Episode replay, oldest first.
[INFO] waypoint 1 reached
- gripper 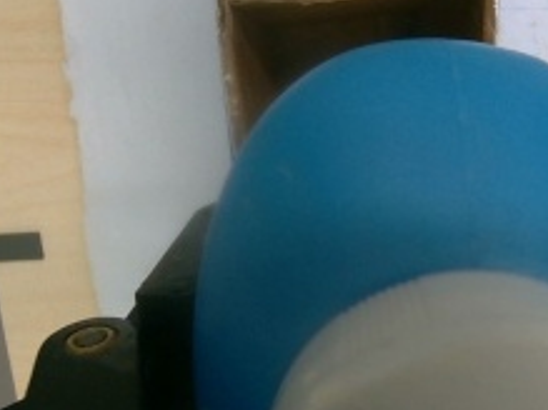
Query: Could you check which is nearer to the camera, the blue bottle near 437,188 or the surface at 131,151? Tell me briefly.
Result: It's the blue bottle near 437,188.
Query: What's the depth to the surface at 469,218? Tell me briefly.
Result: Depth: 74 millimetres.
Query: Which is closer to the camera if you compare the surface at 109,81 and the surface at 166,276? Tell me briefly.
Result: That's the surface at 166,276.
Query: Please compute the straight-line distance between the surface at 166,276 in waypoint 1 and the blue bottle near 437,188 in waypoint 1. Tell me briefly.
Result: Around 49 millimetres, point to point.
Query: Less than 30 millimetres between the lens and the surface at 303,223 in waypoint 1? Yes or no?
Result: no
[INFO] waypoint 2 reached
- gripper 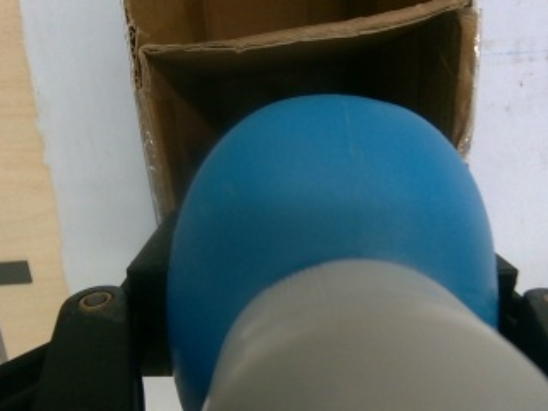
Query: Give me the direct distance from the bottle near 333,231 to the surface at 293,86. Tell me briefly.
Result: Just about 208 millimetres.
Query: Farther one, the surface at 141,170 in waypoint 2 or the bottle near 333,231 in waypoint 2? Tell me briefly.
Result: The surface at 141,170 in waypoint 2 is deeper.
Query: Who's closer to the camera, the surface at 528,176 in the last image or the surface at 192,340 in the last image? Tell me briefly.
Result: It's the surface at 192,340 in the last image.
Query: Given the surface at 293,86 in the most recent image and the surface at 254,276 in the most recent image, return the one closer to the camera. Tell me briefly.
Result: The surface at 254,276 in the most recent image is nearer the lens.
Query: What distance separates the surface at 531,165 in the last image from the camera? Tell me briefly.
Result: It's roughly 286 millimetres from the lens.
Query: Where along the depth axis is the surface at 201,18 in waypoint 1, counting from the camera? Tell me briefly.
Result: I'd say 368 millimetres.
